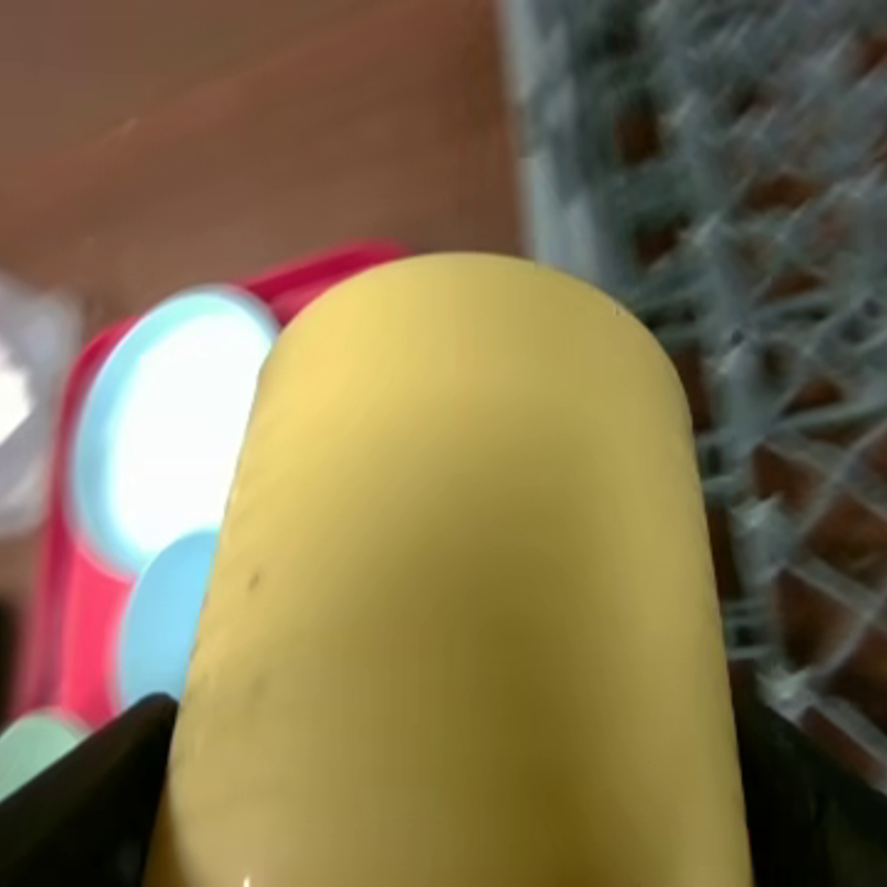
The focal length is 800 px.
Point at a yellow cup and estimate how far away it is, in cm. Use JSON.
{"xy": [459, 728], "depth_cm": 6.7}
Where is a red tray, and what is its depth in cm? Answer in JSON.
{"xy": [75, 614], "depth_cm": 52.5}
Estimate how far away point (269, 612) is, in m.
0.077
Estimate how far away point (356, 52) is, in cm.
53.9
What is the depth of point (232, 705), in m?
0.074
